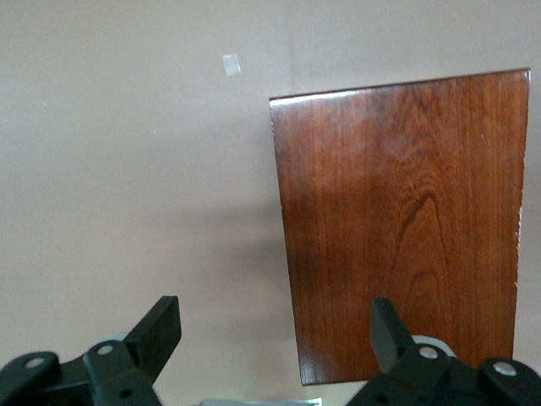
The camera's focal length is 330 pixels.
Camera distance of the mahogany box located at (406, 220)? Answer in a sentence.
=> The distance from the camera to the mahogany box located at (406, 220) is 35.3cm.
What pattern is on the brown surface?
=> Dark wood grain
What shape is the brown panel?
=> Roughly rectangular
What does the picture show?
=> A glossy reddish-brown wooden panel or box lies on a pale, smooth surface, with two black gripper fingers at the bottom of the view.
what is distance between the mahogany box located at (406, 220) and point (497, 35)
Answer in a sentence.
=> Point (497, 35) lies at a distance from the mahogany box located at (406, 220) of about 37.1cm.
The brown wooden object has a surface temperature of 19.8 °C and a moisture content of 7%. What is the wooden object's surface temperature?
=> Its surface temperature is 19.8 °C.
